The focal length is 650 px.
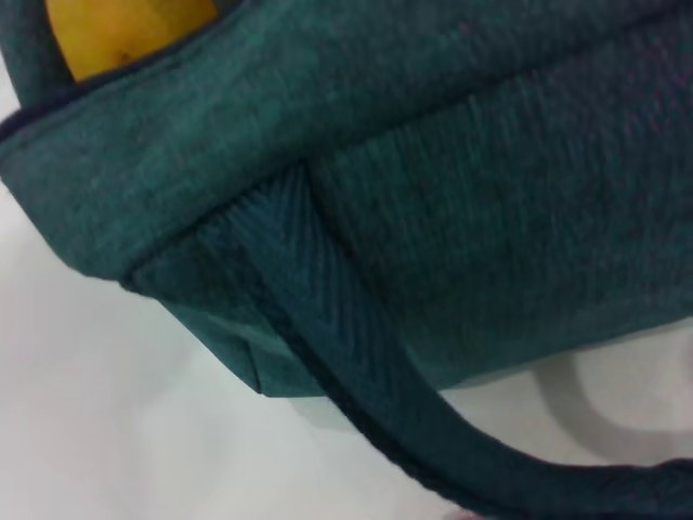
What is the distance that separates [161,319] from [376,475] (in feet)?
0.42

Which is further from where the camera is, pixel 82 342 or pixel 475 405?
pixel 82 342

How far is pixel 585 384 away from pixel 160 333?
0.19 m

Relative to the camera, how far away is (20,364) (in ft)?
1.07

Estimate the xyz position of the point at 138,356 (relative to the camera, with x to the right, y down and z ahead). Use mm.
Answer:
(-101, 45, 310)

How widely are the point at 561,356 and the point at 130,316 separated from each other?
0.657 ft

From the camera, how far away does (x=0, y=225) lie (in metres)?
0.37

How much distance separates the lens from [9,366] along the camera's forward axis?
327mm

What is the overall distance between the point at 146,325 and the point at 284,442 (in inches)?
3.69

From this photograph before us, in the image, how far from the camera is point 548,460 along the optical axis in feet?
0.79

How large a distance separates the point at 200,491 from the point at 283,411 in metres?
0.05

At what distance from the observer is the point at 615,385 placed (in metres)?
0.25

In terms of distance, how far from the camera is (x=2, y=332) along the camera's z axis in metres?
0.34

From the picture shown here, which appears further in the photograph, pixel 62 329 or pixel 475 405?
pixel 62 329

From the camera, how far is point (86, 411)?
1.001 ft

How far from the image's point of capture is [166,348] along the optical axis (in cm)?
30.8

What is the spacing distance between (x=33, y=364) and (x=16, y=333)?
22 millimetres

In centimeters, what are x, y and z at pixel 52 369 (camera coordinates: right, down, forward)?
(-14.5, 5.2, 32.0)

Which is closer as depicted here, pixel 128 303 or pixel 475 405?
pixel 475 405

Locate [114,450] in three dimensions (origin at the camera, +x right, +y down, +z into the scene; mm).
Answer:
(-106, 83, 293)

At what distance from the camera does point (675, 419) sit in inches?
9.31
